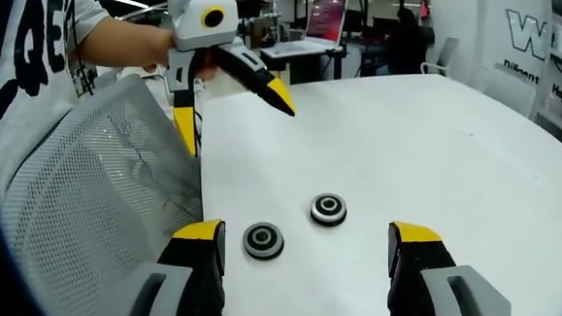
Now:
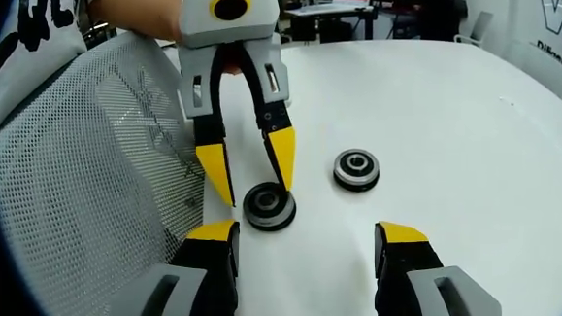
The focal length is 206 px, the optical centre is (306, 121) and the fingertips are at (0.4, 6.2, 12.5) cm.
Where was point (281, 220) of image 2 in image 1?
[273, 251]
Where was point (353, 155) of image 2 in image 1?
[325, 198]
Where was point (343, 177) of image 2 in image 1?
[318, 216]
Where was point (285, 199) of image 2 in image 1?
[275, 236]
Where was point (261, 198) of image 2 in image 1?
[257, 235]
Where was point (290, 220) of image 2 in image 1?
[280, 251]
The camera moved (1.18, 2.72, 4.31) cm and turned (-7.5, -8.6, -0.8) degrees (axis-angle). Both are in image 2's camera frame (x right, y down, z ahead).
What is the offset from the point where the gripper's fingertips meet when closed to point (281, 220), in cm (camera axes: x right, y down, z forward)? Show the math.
In image 1: (273, 251)
Lens distortion: too large to triangulate
Depth by eye ≈ 14.3 cm
Right of the camera ≈ -1.9 cm
Down from the camera ≈ 7.5 cm
Offset = (right, down, depth) − fingertips = (-1.9, 7.5, 14.3) − (0.4, 6.2, 12.5) = (-2.3, 1.3, 1.8) cm
Would the fingertips close on that exact spot? no
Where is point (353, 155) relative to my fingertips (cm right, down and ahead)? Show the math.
In image 1: (325, 198)
Lens distortion: too large to triangulate
Depth by eye ≈ 18.7 cm
Right of the camera = (x − centre x) × depth / focal length = (353 − 306) × 18.7 / 206 = 4.3 cm
Down from the camera = (y − centre y) × depth / focal length = (155 − 121) × 18.7 / 206 = 3.1 cm
Offset = (right, down, depth) − fingertips = (4.3, 3.1, 18.7) − (0.4, 6.2, 12.5) = (3.9, -3.1, 6.2) cm
Would the fingertips close on that exact spot? no
